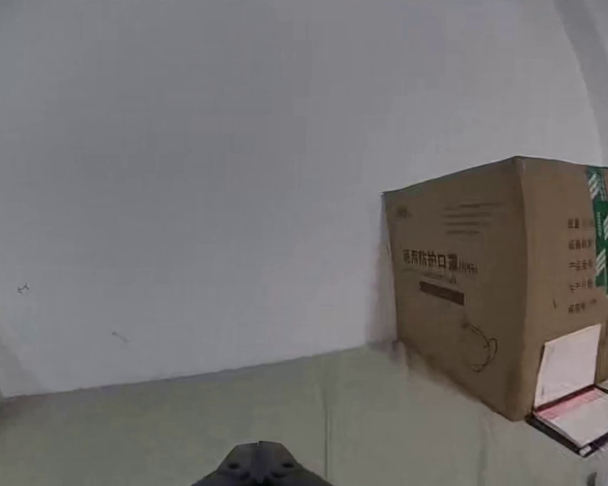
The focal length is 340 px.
Give me the depth of the surface at [56, 436]. No need to be exact. Tell me briefly.
Roughly 596 mm from the viewpoint.
Give an estimate of the distance between the surface at [252, 110] and the surface at [410, 455]. No need to be exact. Tell me briefly.
Close to 1024 mm.
What depth does the camera see the surface at [162, 286] at? No need to be exact. Tell me briefly.
Maybe 988 mm.
Which is the closer of the two, the surface at [462, 356] or the surface at [410, 455]? Tell me briefly.
It looks like the surface at [410, 455] is nearer.
